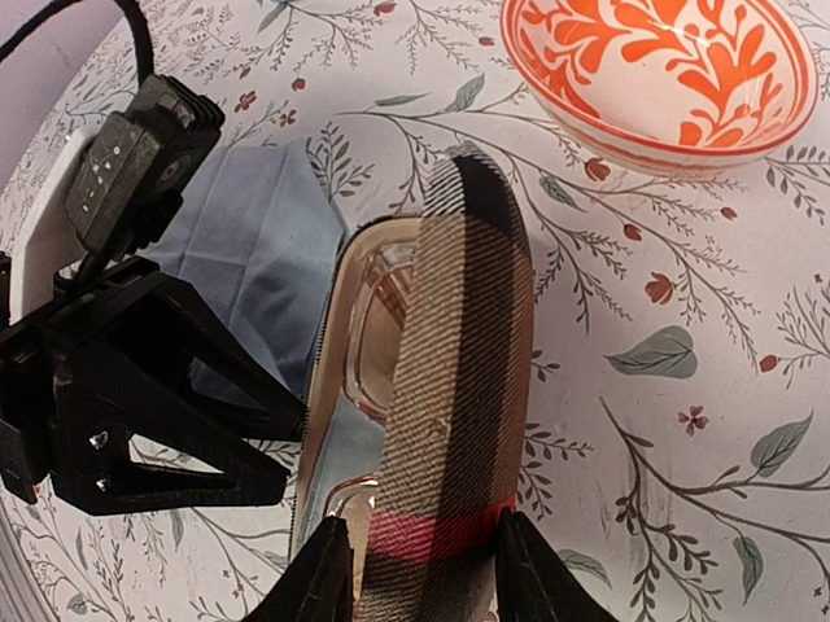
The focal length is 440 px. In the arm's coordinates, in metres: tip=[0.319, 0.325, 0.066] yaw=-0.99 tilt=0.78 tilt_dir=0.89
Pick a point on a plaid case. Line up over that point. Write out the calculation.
Plaid case: pixel (446, 377)
Where the gripper would land: (422, 534)
Offset right in the picture ~ 0.013 m
Offset up in the picture ~ 0.034 m
Picture right, in the arm's axes = (cos(yaw), sin(yaw)) = (cos(-0.99), sin(-0.99)) = (0.549, -0.836)
Picture up, in the arm's axes = (-sin(yaw), cos(yaw)) = (0.836, 0.549)
Move = offset right * picture right + offset up * picture up = 0.013 * (0.549, -0.836) + 0.034 * (0.836, 0.549) = (0.036, 0.008) m
Goal = tip + move = (0.319, 0.325) + (0.036, 0.008) = (0.355, 0.333) m
Distance to move = sqrt(0.036**2 + 0.008**2) = 0.037 m
Already lined up (within 0.02 m)? 0.037 >= 0.02, so no
